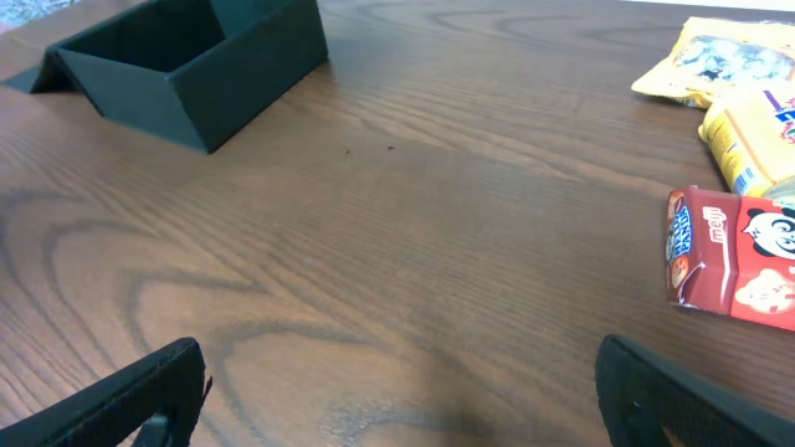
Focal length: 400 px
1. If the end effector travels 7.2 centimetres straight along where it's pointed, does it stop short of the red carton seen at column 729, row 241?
yep
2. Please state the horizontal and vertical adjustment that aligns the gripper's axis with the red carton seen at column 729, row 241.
17 centimetres right, 2 centimetres down
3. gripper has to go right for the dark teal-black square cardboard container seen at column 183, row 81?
nope
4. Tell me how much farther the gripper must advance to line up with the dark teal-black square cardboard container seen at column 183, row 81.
28 centimetres
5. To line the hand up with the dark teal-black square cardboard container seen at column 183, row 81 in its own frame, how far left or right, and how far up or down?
18 centimetres left, 4 centimetres up
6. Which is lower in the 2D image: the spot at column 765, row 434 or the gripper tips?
the spot at column 765, row 434
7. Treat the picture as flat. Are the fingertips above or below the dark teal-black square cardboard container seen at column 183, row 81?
below
